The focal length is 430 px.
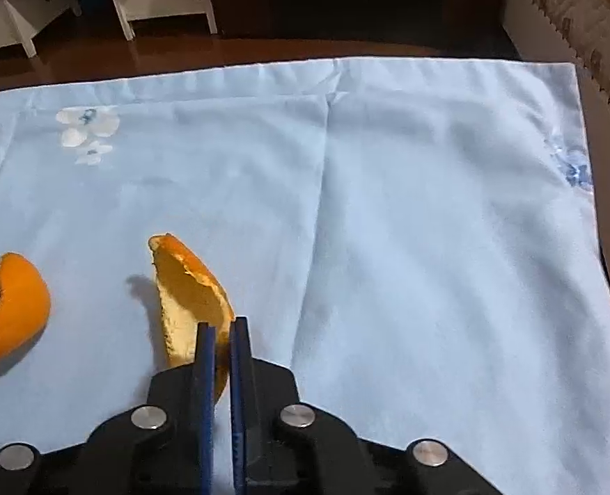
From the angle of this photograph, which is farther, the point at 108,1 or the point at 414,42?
the point at 108,1

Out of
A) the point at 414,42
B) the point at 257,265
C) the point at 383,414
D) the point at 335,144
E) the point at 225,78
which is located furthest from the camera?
the point at 414,42

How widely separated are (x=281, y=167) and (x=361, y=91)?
0.069 metres

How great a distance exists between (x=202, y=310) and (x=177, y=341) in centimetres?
1.4

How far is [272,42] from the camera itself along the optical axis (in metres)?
1.312

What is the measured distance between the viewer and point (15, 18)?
1.308m

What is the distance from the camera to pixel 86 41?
1.485 metres

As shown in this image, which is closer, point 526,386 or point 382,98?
point 526,386

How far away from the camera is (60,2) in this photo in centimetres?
153.6

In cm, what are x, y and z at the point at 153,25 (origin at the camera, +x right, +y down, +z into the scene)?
(-57.0, -88.5, 145.8)

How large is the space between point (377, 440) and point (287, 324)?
0.056 metres

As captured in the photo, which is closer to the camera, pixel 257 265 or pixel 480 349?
pixel 480 349

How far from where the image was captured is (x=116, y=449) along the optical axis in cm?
6.5

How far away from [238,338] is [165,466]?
0.046 m

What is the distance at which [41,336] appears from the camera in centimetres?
15.7

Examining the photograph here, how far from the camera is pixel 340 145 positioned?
21.7cm

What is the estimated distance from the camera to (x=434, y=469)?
0.067 m

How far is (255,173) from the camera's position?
211 mm

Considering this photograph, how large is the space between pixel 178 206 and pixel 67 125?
0.111 metres

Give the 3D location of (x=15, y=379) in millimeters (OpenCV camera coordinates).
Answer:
(-118, 59, 144)

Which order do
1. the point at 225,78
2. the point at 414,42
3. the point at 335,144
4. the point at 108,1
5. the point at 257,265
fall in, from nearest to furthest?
the point at 257,265 < the point at 335,144 < the point at 225,78 < the point at 414,42 < the point at 108,1

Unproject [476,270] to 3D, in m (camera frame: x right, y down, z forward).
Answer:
(0.074, 0.010, 0.172)

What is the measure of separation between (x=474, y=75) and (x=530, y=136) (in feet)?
0.177
